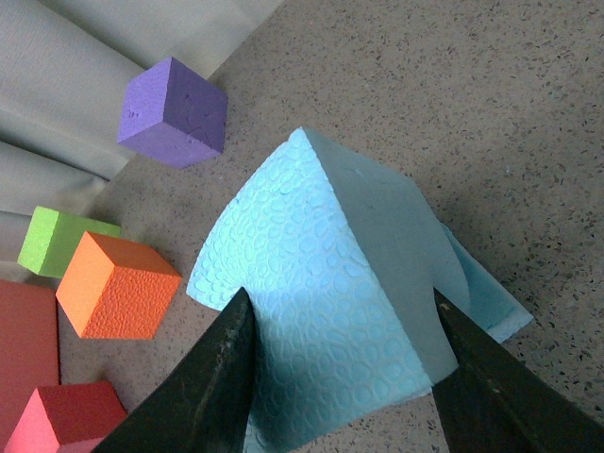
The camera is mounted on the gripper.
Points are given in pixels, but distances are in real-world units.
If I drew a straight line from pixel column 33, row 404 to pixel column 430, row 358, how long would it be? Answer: 32.3 centimetres
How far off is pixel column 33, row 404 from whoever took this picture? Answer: 27.8 centimetres
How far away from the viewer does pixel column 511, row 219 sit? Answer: 18.6 centimetres
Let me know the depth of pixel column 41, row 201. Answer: 41.2 centimetres
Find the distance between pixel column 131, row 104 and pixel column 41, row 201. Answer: 19.4 centimetres
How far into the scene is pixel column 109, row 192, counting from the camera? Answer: 42.2 centimetres
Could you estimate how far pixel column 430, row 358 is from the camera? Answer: 6.9 centimetres
